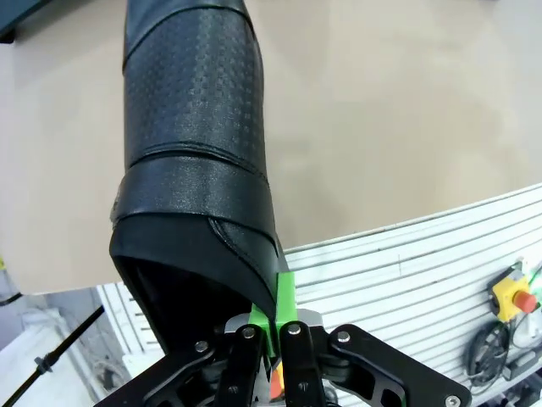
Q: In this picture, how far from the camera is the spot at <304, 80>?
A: Depth: 30.6 centimeters.
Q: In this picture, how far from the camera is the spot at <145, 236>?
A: Depth: 10.0 centimeters.
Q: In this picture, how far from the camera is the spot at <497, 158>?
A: Depth: 32.6 centimeters.
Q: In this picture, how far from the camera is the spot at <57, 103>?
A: Depth: 29.6 centimeters.
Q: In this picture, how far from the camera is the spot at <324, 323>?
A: Depth: 51.8 centimeters.
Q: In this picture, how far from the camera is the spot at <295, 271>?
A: Depth: 48.5 centimeters.
